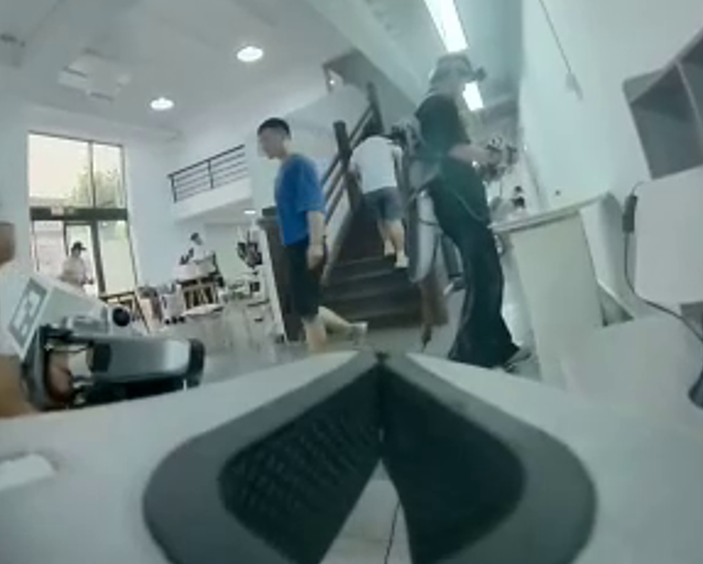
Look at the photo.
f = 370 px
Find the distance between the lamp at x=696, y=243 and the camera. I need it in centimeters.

37.4 centimeters

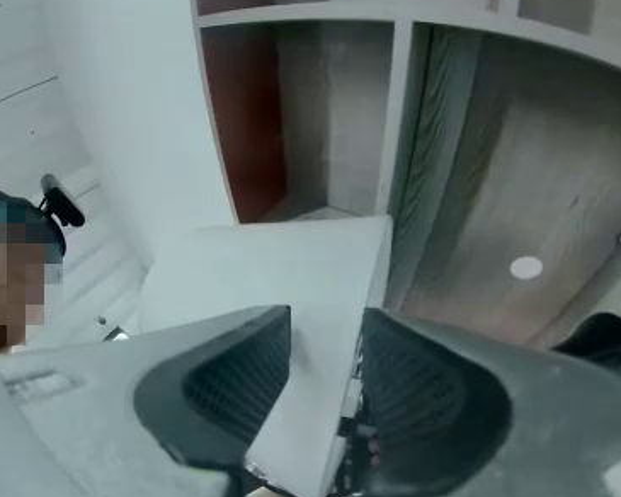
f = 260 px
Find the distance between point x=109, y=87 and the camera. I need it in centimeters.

64.6 centimeters

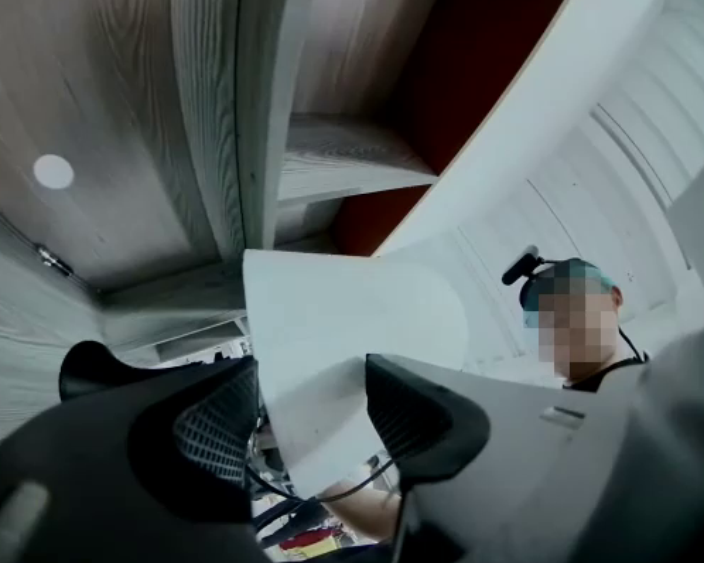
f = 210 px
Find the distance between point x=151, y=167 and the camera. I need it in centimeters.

15.6 centimeters

